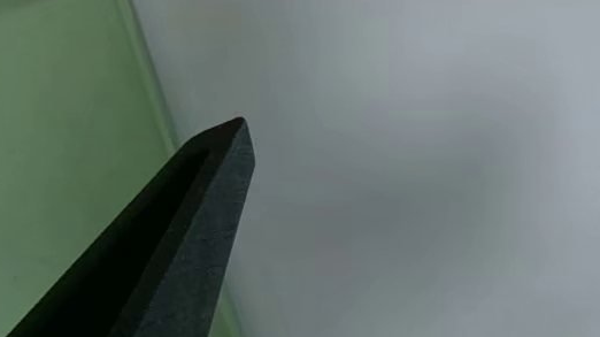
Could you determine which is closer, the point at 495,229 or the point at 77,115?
the point at 495,229

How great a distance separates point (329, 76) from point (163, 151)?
0.230ft

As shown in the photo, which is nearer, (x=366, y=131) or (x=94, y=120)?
(x=366, y=131)

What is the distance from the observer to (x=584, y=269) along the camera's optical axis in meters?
0.256

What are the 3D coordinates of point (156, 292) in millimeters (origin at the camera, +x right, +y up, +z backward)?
(-15, -14, -88)

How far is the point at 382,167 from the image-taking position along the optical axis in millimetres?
282

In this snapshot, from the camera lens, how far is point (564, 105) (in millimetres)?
264

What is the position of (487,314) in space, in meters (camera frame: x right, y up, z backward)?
(0.069, -0.054, -0.265)

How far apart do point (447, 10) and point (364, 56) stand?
0.036 metres

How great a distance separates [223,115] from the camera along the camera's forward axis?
11.89 inches

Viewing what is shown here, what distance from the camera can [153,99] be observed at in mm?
307

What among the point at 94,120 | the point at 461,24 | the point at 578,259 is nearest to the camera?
the point at 578,259

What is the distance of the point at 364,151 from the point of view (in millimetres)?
285

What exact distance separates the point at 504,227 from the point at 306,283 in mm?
77

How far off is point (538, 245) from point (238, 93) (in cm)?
12.9

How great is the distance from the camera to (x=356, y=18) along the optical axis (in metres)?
0.291

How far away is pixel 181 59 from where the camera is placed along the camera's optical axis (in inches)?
12.18

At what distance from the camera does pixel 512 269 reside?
0.264 metres

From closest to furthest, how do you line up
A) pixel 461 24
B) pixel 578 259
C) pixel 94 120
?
pixel 578 259
pixel 461 24
pixel 94 120

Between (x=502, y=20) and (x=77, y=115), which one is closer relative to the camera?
(x=502, y=20)

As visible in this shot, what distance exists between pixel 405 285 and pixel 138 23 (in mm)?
147

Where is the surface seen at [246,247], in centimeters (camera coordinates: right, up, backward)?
(-1.9, -3.0, -29.4)

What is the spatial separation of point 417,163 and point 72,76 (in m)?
0.141
